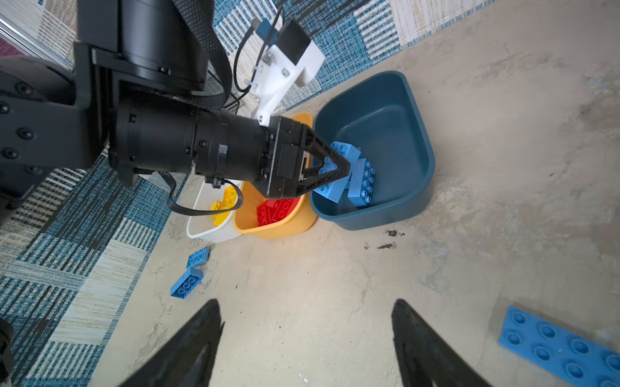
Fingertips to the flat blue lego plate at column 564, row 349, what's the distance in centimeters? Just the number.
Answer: 21.4
